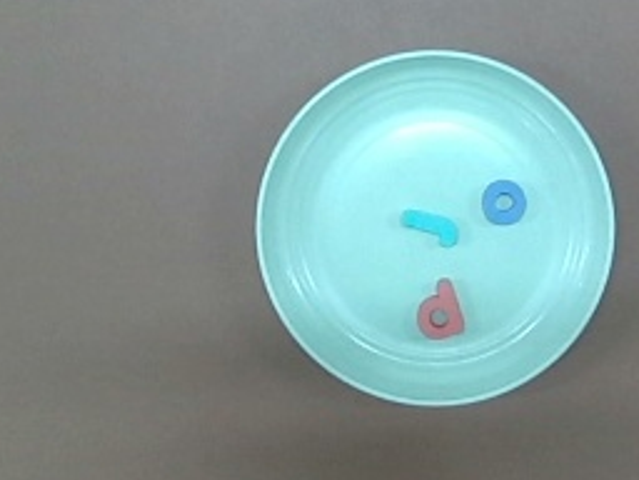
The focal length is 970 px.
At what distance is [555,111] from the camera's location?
1.701 ft

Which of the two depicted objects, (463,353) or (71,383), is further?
(71,383)

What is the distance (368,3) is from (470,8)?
0.058 metres

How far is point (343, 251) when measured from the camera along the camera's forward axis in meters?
0.559

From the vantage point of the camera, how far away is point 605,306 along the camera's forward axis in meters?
0.553

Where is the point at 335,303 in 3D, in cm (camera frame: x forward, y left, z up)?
(55.9, -1.0, -3.6)

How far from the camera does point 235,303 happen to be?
0.576 metres

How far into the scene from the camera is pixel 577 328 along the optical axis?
52.8 cm

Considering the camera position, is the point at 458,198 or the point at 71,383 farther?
the point at 71,383

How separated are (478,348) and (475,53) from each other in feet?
0.551

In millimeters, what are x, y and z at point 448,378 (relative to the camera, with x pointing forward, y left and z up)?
(548, -74, -78)

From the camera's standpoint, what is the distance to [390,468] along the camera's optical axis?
1.897ft

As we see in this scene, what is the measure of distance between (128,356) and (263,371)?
80 millimetres

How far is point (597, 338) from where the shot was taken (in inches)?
21.87

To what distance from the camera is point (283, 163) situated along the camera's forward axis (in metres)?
0.541

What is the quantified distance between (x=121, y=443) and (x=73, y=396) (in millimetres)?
40

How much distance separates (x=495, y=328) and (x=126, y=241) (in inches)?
8.69

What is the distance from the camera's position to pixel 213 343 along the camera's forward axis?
58.0cm

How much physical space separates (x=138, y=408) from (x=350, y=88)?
22.8 centimetres

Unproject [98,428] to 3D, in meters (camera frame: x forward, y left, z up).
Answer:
(0.594, 0.130, -0.111)
